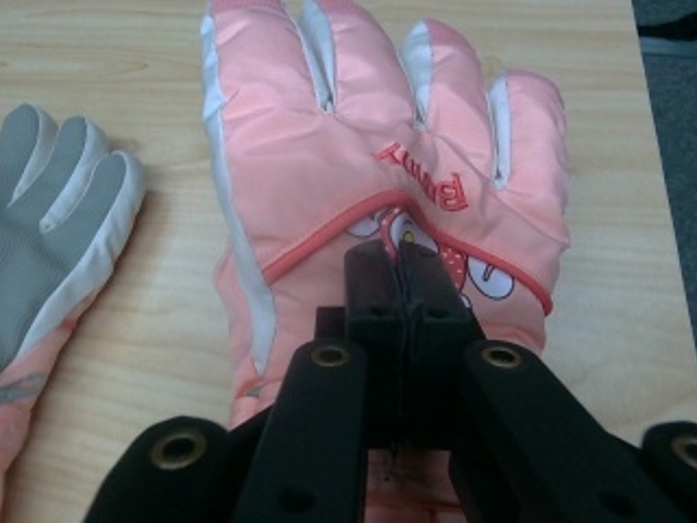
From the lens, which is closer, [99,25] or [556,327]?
[556,327]

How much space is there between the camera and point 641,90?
0.26 meters

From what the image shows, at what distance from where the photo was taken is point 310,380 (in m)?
0.07

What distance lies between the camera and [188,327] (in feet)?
0.70

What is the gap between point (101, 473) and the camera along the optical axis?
0.617 ft

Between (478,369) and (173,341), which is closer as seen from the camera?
(478,369)

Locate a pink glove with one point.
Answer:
(360, 164)

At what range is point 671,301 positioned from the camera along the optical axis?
205mm

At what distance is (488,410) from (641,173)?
8.75 inches

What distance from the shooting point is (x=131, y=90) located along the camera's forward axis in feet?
0.93

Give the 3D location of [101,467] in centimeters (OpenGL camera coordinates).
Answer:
(-10.0, -8.3, -18.9)

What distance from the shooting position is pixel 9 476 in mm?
190

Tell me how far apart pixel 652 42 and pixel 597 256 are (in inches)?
48.40

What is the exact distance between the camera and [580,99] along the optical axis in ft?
0.84

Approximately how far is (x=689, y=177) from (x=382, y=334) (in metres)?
1.15

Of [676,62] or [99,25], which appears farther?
[676,62]

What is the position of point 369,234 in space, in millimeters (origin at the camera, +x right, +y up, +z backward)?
(5, 7, -120)

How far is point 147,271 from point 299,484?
202 mm
